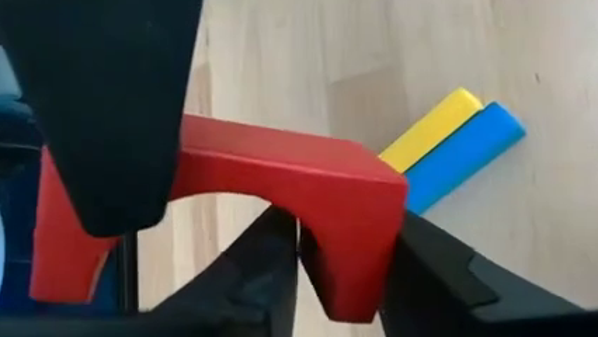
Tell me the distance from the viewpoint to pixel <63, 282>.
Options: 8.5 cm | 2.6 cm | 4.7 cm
8.5 cm
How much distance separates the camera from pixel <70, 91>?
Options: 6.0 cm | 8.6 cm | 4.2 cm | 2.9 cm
6.0 cm
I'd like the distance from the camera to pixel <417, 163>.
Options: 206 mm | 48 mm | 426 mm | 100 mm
206 mm
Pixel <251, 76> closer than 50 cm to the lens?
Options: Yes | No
Yes
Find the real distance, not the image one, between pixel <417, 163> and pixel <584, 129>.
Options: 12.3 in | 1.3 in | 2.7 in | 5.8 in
2.7 in
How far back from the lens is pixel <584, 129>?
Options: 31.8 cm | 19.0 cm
19.0 cm
